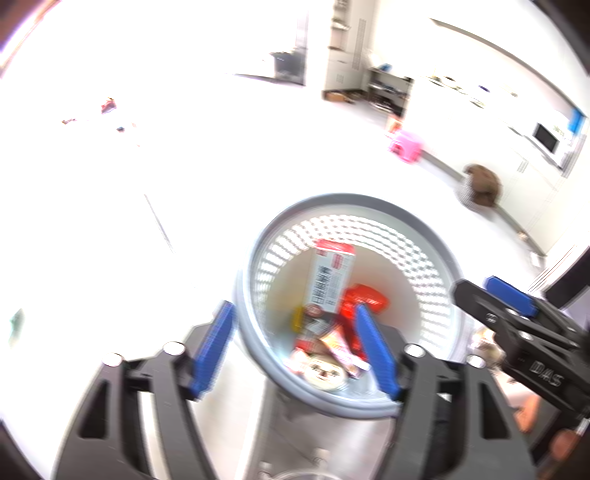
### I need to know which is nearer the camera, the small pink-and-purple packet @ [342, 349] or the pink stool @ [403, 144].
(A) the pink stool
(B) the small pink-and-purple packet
B

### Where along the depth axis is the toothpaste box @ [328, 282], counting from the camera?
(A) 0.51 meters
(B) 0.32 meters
B

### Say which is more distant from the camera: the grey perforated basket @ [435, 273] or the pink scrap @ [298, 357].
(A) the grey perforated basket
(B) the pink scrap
B

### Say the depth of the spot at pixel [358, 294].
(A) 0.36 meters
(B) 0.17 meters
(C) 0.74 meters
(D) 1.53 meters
A

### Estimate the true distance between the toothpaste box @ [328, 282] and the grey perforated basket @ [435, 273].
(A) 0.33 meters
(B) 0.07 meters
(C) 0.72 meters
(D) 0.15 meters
D

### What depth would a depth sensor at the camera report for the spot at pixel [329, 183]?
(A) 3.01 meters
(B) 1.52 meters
B

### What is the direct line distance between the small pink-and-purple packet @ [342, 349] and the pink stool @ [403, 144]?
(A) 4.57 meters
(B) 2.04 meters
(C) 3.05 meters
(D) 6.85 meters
B

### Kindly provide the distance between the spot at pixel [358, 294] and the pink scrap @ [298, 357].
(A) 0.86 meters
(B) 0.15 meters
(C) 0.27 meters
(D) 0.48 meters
B

